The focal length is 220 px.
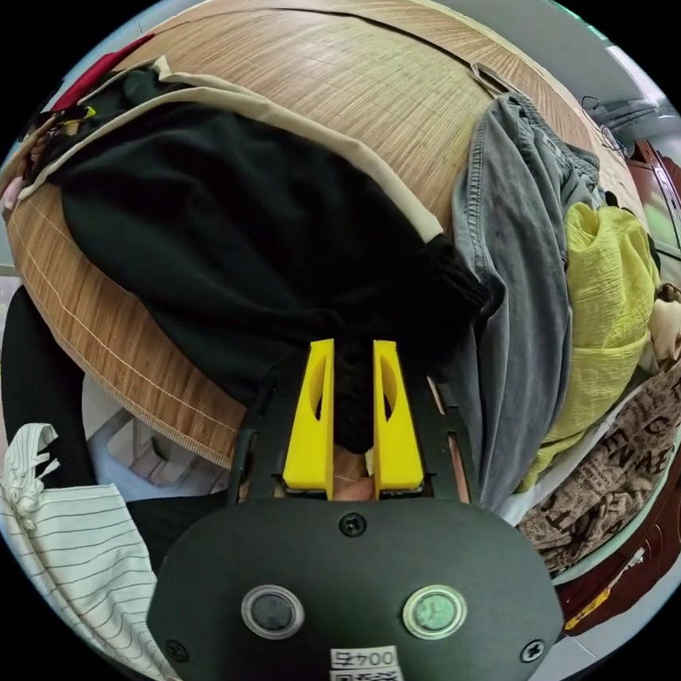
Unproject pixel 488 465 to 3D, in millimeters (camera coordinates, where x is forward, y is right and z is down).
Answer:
(152, 132, 112)

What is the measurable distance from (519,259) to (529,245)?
0.016 metres

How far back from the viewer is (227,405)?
0.191 meters

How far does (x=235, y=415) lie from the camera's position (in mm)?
192

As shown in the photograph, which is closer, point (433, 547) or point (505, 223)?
point (433, 547)

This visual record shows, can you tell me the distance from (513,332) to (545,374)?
0.174 feet

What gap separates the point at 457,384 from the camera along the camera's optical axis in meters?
0.163

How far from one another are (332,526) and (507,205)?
0.813 feet

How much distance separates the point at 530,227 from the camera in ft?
0.430

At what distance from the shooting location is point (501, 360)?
0.140 m

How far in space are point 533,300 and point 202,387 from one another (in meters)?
0.304

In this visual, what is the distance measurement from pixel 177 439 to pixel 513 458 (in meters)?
0.341

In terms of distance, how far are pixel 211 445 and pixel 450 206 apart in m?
0.357

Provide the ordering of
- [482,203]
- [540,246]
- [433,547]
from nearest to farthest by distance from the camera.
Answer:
[433,547]
[540,246]
[482,203]

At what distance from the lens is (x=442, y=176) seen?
20.1cm

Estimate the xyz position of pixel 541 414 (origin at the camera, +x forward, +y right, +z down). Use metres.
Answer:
(0.145, 0.186, 0.066)

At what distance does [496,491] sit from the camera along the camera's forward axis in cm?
16.3

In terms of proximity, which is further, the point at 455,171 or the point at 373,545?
the point at 455,171

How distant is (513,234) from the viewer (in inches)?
5.64

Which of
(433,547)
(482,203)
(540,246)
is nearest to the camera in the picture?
(433,547)

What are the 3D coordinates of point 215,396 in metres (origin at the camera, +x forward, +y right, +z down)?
(0.189, -0.120, 0.051)

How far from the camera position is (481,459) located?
0.157 m

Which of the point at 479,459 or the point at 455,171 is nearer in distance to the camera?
the point at 479,459
